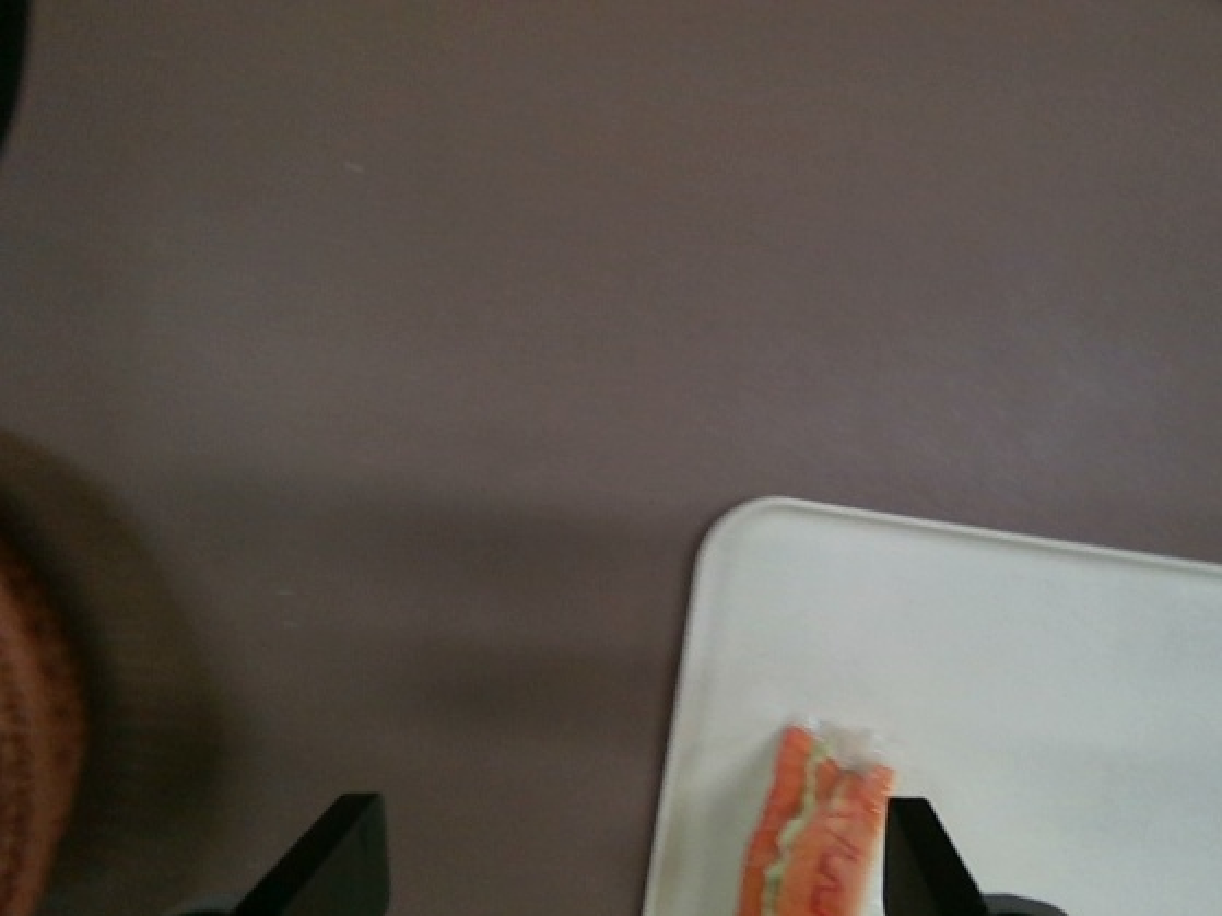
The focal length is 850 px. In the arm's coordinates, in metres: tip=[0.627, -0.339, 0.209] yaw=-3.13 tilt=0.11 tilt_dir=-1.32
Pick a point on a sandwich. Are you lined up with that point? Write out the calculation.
Sandwich: at (809, 873)
Spot straight below the gripper: (687, 628)
Offset right in the image ~ 0.046 m
Offset up in the image ~ -0.079 m
Image right, in the arm's axes = (cos(yaw), sin(yaw)) = (cos(-3.13), sin(-3.13)) = (-1.000, -0.012)
Image up, in the arm's axes = (-sin(yaw), cos(yaw)) = (0.012, -1.000)
Move = offset right * image right + offset up * image up = 0.046 * (-1.000, -0.012) + (-0.079) * (0.012, -1.000) = (-0.047, 0.078) m
Target = tip + move = (0.627, -0.339) + (-0.047, 0.078) = (0.580, -0.261) m
Distance to move = sqrt((-0.047)**2 + 0.078**2) = 0.091 m
Lined up (within 0.02 m)? 0.091 >= 0.02, so no
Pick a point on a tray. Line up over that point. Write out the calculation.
Tray: at (1140, 722)
Spot straight below the gripper: (687, 628)
Offset right in the image ~ 0.196 m
Offset up in the image ~ -0.044 m
Image right, in the arm's axes = (cos(yaw), sin(yaw)) = (cos(-3.13), sin(-3.13)) = (-1.000, -0.012)
Image up, in the arm's axes = (-sin(yaw), cos(yaw)) = (0.012, -1.000)
Move = offset right * image right + offset up * image up = 0.196 * (-1.000, -0.012) + (-0.044) * (0.012, -1.000) = (-0.197, 0.042) m
Target = tip + move = (0.627, -0.339) + (-0.197, 0.042) = (0.430, -0.297) m
Distance to move = sqrt((-0.197)**2 + 0.042**2) = 0.201 m
Lined up before moving (within 0.02 m)? 0.201 >= 0.02, so no
